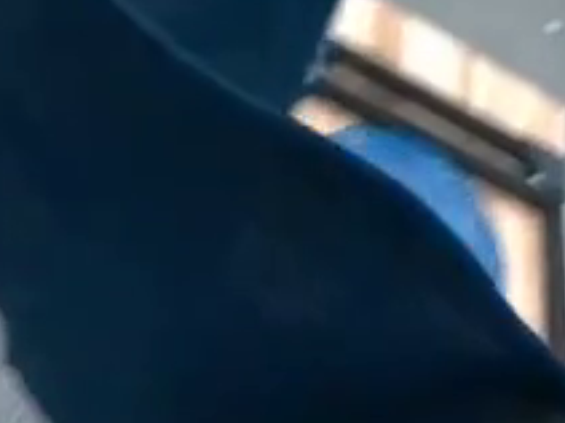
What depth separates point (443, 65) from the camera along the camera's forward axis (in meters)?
0.931

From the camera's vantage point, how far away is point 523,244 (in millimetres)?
851

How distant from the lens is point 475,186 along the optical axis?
2.806ft

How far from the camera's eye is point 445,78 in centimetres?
92.1

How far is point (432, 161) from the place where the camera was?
0.830 m

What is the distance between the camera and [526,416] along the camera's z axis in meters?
0.084

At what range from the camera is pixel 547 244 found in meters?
0.865

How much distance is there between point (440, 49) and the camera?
0.944 m

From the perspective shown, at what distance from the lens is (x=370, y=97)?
0.845 metres
